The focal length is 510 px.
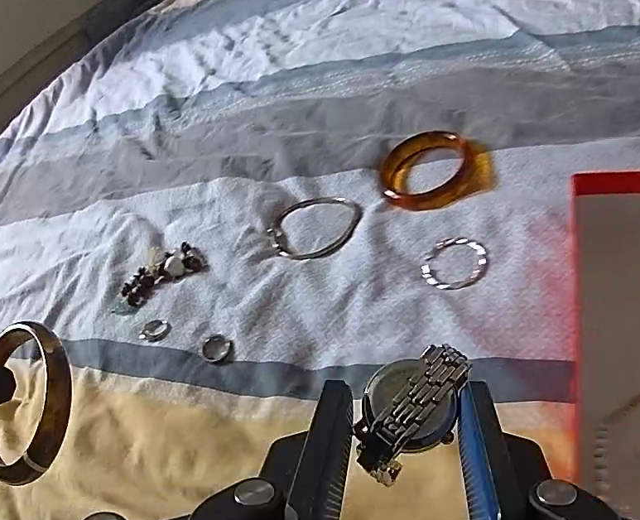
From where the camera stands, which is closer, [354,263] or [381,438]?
[381,438]

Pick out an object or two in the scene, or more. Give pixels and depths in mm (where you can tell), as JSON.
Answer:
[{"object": "striped bedspread", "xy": [477, 33], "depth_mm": 548}, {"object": "silver bracelet", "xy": [456, 265]}, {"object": "amber bangle", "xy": [435, 174]}, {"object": "metal wristwatch", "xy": [415, 406], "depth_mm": 113}, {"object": "thin silver bangle", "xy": [315, 228]}]

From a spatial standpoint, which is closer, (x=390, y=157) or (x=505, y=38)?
(x=390, y=157)

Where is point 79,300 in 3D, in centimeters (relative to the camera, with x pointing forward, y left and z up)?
(41.3, 21.3, -3.4)

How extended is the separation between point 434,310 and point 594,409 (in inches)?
4.15

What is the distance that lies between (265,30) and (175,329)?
66.6cm

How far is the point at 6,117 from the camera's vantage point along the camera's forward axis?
1555 millimetres

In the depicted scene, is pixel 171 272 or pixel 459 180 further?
pixel 171 272

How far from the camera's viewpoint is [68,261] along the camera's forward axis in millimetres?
465

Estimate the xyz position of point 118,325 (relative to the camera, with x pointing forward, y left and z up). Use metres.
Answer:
(0.368, 0.155, -0.048)

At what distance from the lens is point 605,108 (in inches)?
13.81

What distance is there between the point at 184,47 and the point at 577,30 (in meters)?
0.739

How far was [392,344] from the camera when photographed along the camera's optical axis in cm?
27.8

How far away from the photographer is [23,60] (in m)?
1.587

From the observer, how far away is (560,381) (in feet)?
0.721

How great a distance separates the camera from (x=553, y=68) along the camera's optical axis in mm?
429

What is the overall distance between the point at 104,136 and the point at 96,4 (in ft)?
5.238

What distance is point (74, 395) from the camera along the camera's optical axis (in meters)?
0.333
